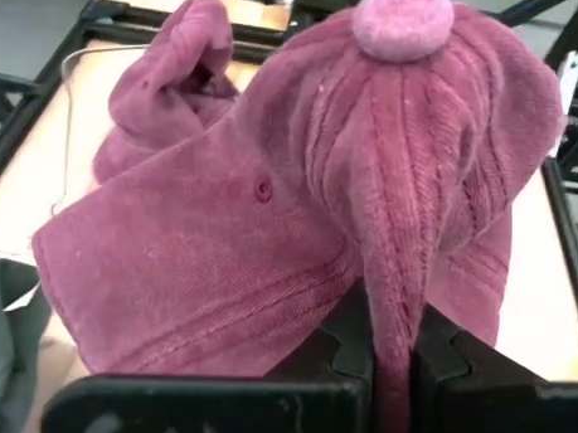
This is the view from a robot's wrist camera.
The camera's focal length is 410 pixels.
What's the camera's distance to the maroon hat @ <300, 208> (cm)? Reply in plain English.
The distance between the lens and the maroon hat @ <300, 208> is 12.6 cm.
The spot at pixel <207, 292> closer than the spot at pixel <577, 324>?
Yes.
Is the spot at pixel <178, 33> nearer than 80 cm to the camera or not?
Yes.
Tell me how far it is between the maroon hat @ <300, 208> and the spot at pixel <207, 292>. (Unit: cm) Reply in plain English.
The actual distance between the maroon hat @ <300, 208> and the spot at pixel <207, 292> is close to 4.2 cm.
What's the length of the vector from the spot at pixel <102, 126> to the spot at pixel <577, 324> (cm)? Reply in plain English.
The real-world distance between the spot at pixel <102, 126> and the spot at pixel <577, 324> is approximately 65.8 cm.
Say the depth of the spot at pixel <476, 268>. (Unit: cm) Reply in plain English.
From where the picture was taken, the spot at pixel <476, 268> is about 12.9 cm away.
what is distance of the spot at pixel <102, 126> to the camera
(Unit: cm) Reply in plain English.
By my estimate, the spot at pixel <102, 126> is 57.8 cm from the camera.
